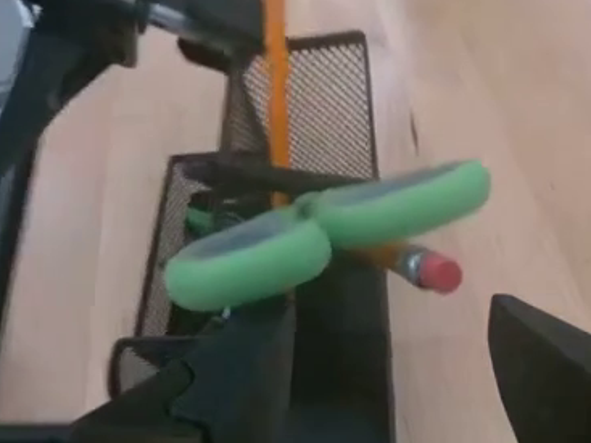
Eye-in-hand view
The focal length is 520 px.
> Camera distance of the surface at (50,393), in centimetres?
25.9 cm.
> Camera distance of the surface at (264,68), in centimetres?
21.3 cm.
> Camera distance of the surface at (115,205), in centimetres?
32.1 cm.
> Camera distance of the surface at (252,409), in centimetres?
7.1 cm.
> Camera distance of the surface at (440,144), in centimetres?
29.9 cm.
> Camera distance of the surface at (185,150), in centimetres?
33.6 cm.
